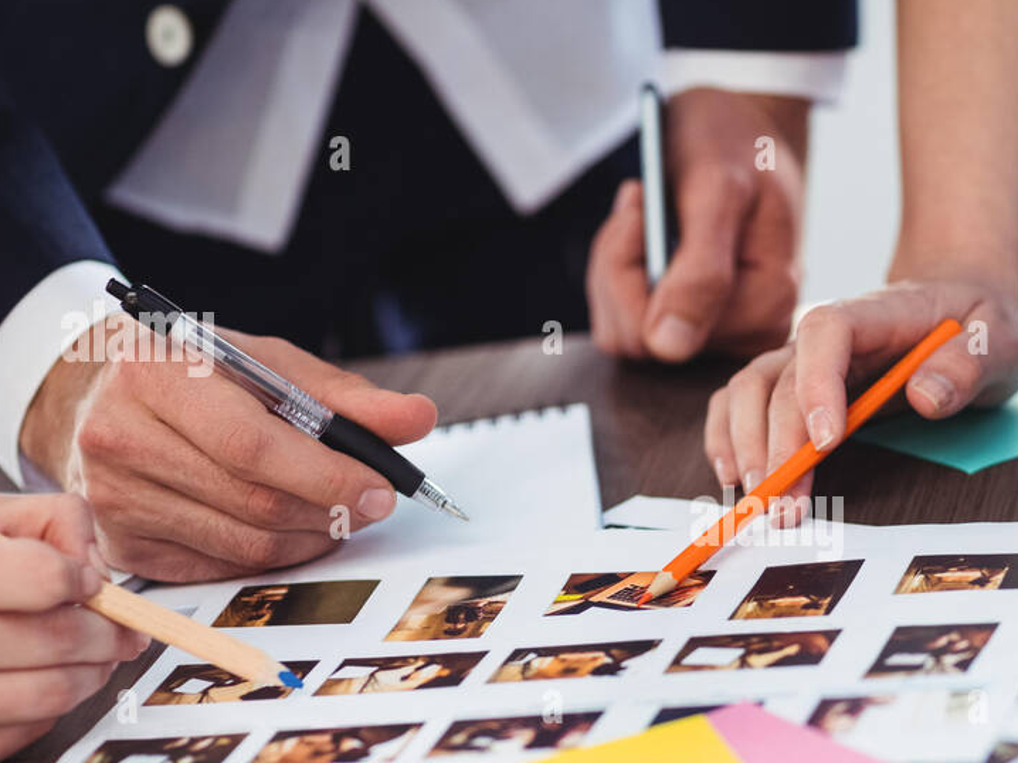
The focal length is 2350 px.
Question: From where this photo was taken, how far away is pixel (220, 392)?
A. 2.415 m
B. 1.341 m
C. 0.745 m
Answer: C

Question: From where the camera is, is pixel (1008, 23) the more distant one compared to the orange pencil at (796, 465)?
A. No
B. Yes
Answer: B

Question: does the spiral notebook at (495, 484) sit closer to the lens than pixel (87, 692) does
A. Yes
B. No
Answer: B

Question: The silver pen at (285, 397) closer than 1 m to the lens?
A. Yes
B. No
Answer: A

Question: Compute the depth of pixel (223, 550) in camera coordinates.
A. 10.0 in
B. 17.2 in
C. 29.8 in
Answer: C

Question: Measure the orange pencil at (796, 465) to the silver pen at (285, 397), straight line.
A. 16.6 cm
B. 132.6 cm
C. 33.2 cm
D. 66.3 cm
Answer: A

